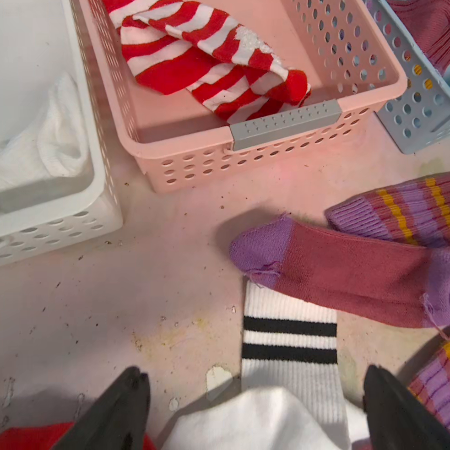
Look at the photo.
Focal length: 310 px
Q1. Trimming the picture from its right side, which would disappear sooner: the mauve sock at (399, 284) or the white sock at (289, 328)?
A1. the mauve sock

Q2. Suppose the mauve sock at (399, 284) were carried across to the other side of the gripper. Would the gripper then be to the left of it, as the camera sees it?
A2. no

